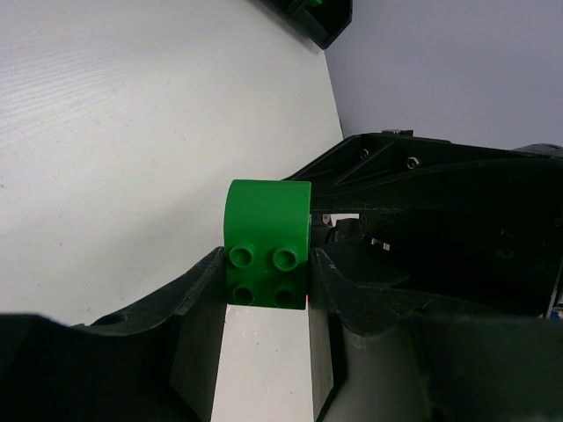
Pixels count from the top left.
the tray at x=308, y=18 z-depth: 0.545 meters
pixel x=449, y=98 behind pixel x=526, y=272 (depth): 0.517 meters
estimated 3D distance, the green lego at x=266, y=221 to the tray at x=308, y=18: 0.530 meters
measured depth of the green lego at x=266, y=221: 0.125 meters
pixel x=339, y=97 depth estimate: 0.767 meters
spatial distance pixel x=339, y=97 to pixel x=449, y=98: 0.228 meters
